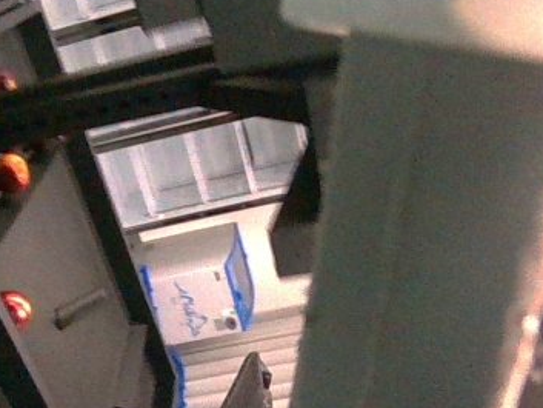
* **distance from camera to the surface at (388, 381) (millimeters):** 70
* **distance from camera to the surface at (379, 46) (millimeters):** 71
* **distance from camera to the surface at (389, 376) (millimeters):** 70
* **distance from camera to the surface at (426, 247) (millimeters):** 69
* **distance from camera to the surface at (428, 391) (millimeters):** 70
